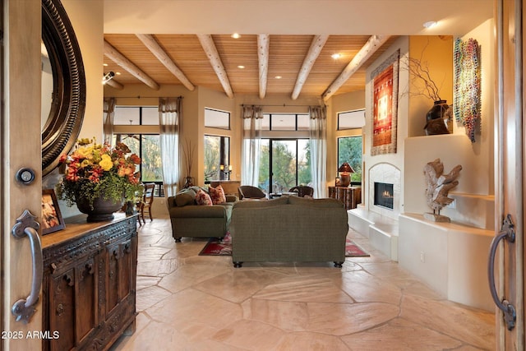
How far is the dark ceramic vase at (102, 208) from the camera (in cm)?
186.2
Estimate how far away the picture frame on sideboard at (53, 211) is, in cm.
162.2
